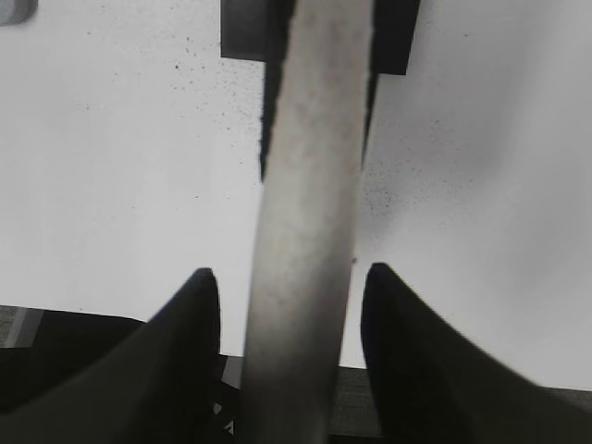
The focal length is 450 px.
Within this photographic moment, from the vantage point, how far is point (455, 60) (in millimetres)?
193

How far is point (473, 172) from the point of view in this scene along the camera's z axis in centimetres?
21.9

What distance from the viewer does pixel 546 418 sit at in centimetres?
6.4

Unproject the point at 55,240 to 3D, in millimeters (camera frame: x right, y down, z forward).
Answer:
(-133, 20, 252)

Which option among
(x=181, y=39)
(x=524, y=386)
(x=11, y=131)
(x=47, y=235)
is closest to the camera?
(x=524, y=386)

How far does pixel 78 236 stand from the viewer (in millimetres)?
250

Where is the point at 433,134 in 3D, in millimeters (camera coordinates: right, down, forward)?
(63, -33, 211)

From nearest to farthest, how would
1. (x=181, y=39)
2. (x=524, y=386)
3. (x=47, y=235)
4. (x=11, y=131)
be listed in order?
(x=524, y=386), (x=181, y=39), (x=11, y=131), (x=47, y=235)

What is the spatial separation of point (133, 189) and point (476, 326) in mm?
209

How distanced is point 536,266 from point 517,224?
0.031 m

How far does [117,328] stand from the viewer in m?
0.527

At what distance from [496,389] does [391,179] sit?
0.521 feet

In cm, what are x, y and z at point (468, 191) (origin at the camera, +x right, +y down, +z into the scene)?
(8.4, -0.6, 22.5)

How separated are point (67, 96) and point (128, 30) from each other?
4.5 cm

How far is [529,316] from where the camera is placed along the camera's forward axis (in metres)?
0.264

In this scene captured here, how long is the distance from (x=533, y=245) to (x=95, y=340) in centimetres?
46.9

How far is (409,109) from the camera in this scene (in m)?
0.205

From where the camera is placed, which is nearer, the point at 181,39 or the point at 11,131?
the point at 181,39

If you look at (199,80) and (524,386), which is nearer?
(524,386)

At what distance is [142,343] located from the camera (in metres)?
0.086

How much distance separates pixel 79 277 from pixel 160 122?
11.4 centimetres

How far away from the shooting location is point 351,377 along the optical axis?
1154 millimetres

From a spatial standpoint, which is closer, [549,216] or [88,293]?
[549,216]
